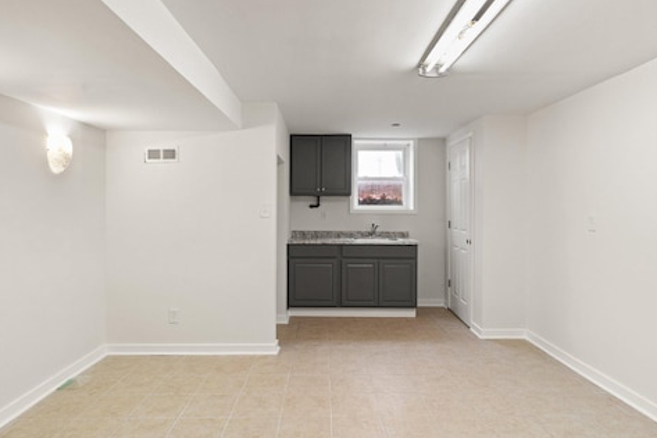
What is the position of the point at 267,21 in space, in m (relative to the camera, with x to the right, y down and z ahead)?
(-0.32, -1.04, 2.34)

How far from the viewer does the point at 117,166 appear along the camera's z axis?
4.26m

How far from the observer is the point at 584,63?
294 cm

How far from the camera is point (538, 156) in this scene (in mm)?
4452

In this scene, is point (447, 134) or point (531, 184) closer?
point (531, 184)

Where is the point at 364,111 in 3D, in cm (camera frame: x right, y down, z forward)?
(37, -110, 455)

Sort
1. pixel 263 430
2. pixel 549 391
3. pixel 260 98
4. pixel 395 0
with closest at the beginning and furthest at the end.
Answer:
pixel 395 0, pixel 263 430, pixel 549 391, pixel 260 98

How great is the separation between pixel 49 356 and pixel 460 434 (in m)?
2.97

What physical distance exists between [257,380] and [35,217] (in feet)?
6.68

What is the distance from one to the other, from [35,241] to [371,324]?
3.52 meters

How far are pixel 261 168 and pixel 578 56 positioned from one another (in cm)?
271

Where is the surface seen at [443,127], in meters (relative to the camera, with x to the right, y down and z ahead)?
(1.41, -1.12, 5.40)

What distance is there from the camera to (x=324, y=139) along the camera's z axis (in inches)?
233

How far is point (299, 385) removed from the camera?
3.52 m

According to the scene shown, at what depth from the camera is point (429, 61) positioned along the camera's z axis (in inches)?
112

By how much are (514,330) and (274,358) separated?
2542mm

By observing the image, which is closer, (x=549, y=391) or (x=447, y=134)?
(x=549, y=391)

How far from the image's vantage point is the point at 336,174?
592cm

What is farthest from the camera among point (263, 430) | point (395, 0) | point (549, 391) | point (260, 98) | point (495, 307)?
point (495, 307)

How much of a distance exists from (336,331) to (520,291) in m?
2.03

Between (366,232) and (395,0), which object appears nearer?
(395,0)

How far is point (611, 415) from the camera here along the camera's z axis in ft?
9.69

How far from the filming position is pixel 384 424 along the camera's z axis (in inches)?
113
